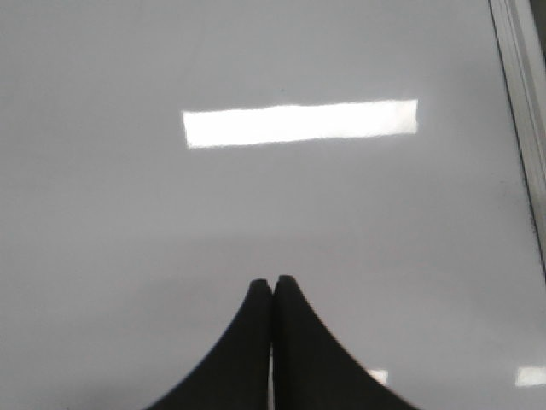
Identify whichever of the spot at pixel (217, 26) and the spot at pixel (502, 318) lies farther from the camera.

The spot at pixel (217, 26)

